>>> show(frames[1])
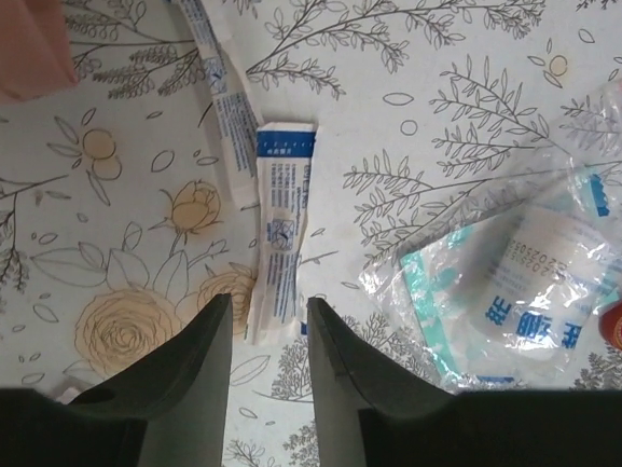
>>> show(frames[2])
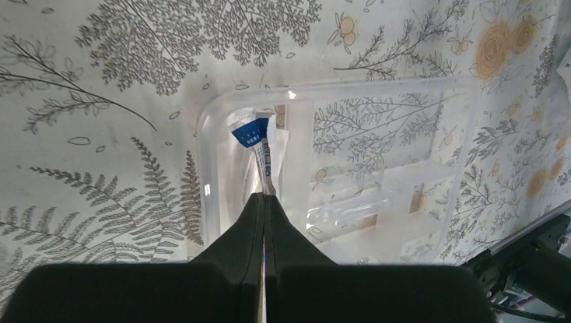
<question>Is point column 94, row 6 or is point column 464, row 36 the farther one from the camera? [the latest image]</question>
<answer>point column 464, row 36</answer>
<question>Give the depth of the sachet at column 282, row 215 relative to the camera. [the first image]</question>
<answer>6.4 in</answer>
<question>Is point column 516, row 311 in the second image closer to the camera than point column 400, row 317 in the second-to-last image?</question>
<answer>nope</answer>
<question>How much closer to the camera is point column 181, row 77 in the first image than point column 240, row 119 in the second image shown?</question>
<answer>1.2 in</answer>
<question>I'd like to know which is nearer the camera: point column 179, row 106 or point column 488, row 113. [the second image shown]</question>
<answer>point column 179, row 106</answer>
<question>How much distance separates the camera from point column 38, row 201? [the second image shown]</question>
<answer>5.7 in</answer>
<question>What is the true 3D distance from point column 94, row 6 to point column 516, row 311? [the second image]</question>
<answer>23.1 in</answer>
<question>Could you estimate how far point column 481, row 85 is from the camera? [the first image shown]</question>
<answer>7.0 in</answer>
